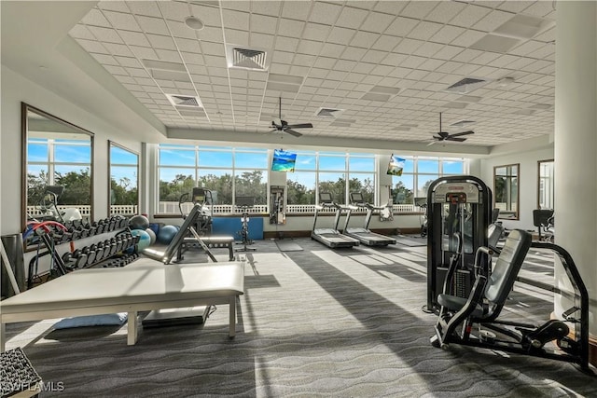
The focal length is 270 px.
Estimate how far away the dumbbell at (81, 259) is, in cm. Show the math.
Edge pixels: (82, 251), (77, 269)
Actual size ≈ 28.7 cm
Apparent size = √((82 − 77)² + (269 − 251)²) = 19 px
Depth = focal length × actual size / apparent size = 270 × 28.7 / 19 = 407.8 cm
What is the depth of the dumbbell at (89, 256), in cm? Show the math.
Edge pixels: (89, 248), (87, 265)
Actual size ≈ 28.8 cm
Apparent size = √((89 − 87)² + (265 − 248)²) = 17 px
Depth = focal length × actual size / apparent size = 270 × 28.8 / 17 = 457.4 cm
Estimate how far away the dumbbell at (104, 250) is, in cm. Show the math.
Edge pixels: (104, 241), (103, 260)
Actual size ≈ 34.4 cm
Apparent size = √((104 − 103)² + (260 − 241)²) = 19 px
Depth = focal length × actual size / apparent size = 270 × 34.4 / 19 = 488.8 cm
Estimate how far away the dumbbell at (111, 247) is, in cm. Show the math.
Edge pixels: (111, 238), (109, 256)
Actual size ≈ 33.8 cm
Apparent size = √((111 − 109)² + (256 − 238)²) = 18 px
Depth = focal length × actual size / apparent size = 270 × 33.8 / 18 = 507.0 cm
